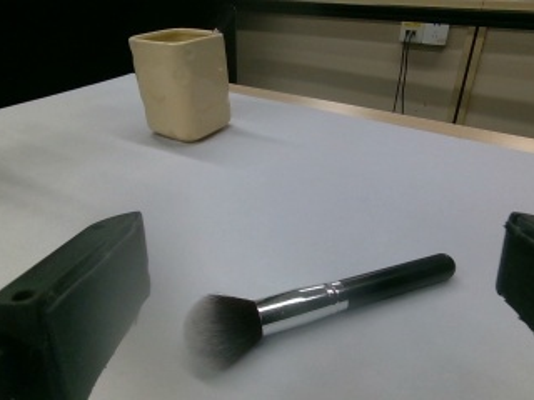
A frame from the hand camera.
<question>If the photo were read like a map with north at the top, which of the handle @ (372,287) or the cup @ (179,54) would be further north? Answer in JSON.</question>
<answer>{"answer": "the cup"}</answer>
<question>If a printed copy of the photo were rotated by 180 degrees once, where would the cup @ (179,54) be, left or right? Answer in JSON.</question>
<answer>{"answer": "right"}</answer>
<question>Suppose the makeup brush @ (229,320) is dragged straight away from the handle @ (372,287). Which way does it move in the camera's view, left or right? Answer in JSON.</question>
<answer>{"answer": "left"}</answer>
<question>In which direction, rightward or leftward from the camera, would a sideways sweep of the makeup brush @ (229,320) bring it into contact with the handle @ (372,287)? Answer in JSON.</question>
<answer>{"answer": "rightward"}</answer>
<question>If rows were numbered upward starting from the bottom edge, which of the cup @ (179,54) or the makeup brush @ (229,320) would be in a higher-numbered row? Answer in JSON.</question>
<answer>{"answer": "the cup"}</answer>
